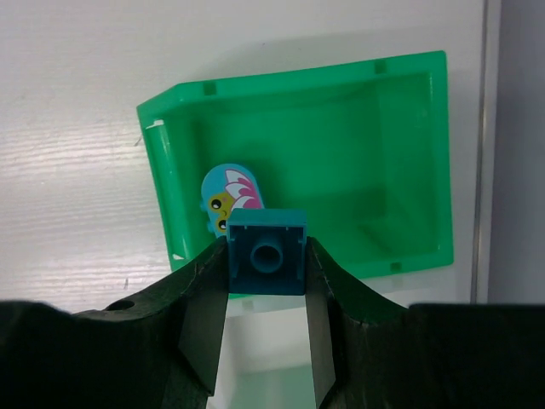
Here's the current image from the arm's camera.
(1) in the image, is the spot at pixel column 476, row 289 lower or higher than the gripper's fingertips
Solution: lower
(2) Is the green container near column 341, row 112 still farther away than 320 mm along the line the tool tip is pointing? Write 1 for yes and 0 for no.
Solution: 0
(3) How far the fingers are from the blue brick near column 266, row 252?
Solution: 1.2 cm
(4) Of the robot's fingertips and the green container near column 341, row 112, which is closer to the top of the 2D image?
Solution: the green container near column 341, row 112
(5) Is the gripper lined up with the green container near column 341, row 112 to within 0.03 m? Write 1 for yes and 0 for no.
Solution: 0
